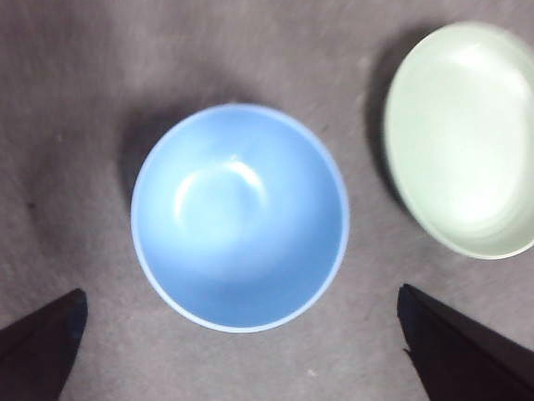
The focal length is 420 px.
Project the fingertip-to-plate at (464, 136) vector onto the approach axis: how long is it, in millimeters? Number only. 265
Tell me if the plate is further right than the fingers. yes
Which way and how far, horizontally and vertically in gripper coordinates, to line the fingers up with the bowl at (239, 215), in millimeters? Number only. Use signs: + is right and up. -4, -49
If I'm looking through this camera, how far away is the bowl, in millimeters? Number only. 306
